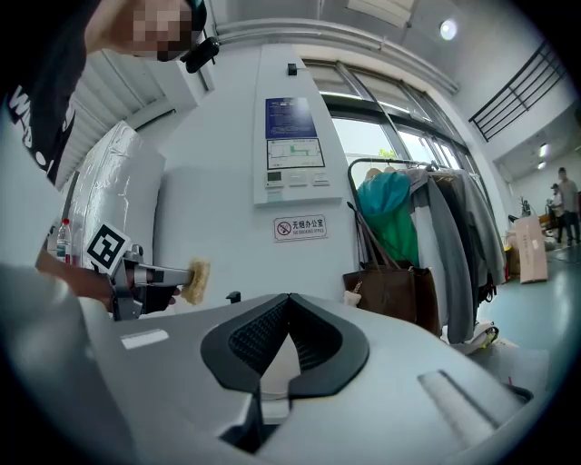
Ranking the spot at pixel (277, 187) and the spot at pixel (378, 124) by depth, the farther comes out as the spot at pixel (378, 124).
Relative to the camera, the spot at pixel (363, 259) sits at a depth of 56.0 cm.
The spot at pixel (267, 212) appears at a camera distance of 64.6 cm.
